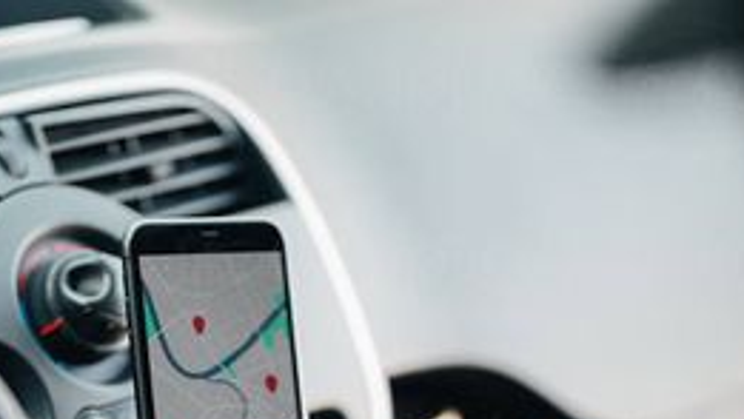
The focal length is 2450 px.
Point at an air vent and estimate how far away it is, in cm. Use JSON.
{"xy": [155, 155], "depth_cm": 110.7}
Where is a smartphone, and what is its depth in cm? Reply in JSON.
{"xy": [212, 400], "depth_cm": 97.3}
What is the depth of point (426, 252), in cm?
124.2
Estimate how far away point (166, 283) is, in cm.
97.6
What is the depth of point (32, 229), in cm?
103.2
